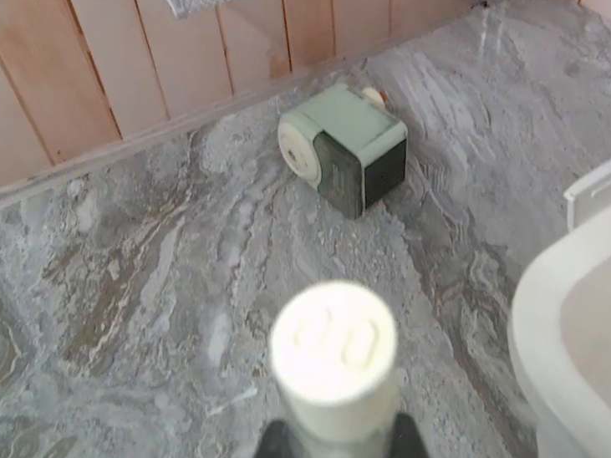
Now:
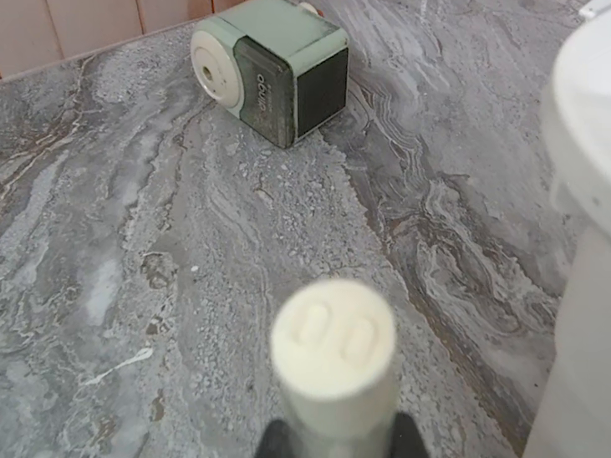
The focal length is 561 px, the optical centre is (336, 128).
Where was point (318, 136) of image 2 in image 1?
[381, 207]
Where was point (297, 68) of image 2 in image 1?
[364, 161]
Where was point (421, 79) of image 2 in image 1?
[471, 151]
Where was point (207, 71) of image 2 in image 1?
[291, 154]
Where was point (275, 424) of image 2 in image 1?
on the gripper
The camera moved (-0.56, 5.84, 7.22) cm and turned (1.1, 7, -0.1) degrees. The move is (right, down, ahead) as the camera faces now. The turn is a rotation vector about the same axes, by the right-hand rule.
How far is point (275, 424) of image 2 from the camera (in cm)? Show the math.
In image 1: it moves with the camera, so can't triangulate
Estimated depth ≈ 8.9 cm
